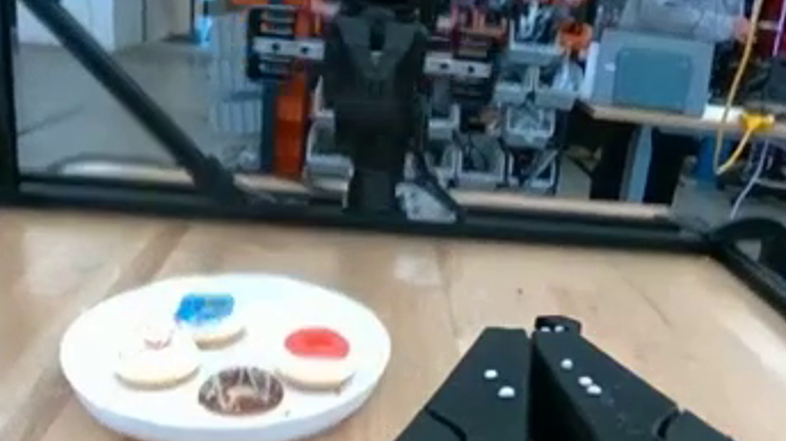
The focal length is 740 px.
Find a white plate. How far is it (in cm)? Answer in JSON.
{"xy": [284, 305], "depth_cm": 52.2}
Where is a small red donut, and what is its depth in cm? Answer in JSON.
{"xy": [316, 341], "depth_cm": 46.2}
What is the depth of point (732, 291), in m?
0.694
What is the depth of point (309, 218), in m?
0.728
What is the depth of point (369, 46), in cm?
52.7
